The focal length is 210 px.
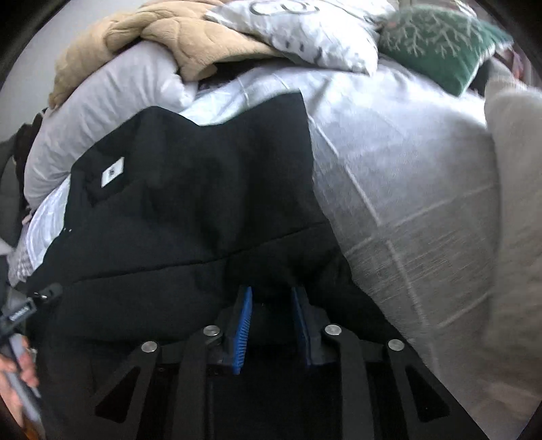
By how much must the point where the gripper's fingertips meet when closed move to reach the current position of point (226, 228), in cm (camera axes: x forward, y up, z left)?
(1.3, 4.2, 3.3)

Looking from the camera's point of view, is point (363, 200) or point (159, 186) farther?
point (159, 186)

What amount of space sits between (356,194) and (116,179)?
335 mm

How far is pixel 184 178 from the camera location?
0.169 meters

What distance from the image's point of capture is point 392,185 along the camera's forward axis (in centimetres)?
13.1

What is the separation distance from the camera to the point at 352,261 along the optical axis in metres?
0.126

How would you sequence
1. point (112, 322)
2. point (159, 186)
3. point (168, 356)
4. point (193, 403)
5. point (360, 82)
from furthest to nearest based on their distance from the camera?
point (360, 82), point (159, 186), point (112, 322), point (168, 356), point (193, 403)

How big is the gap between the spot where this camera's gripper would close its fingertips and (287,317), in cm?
1.9

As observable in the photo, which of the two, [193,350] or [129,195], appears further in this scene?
[129,195]

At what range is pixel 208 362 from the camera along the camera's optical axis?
6.2 centimetres

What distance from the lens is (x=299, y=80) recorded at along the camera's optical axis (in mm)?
284

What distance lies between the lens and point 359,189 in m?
0.141

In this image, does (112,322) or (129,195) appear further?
(129,195)

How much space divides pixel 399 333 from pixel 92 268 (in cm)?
25.1

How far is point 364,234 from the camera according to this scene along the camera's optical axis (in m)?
0.128

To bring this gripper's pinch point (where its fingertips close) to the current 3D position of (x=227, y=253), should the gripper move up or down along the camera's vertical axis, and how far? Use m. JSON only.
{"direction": "up", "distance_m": 0.026}

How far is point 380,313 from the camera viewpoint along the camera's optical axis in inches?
3.94

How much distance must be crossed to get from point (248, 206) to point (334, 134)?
11.5cm

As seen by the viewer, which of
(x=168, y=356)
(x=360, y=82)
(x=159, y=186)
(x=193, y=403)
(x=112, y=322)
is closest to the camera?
(x=193, y=403)

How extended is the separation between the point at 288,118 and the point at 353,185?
0.078 m

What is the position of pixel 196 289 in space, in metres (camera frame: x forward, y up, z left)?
(0.135, -0.037, 0.052)

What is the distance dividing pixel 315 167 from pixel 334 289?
0.107 meters

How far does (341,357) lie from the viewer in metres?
0.062

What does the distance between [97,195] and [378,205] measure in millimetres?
400

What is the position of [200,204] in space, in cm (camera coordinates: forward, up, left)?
(15.6, 2.5, 5.6)

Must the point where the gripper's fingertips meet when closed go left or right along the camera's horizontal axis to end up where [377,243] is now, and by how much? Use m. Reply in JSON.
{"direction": "right", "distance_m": 0.066}

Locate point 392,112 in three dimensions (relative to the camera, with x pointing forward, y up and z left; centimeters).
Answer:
(17.6, 14.0, -13.6)
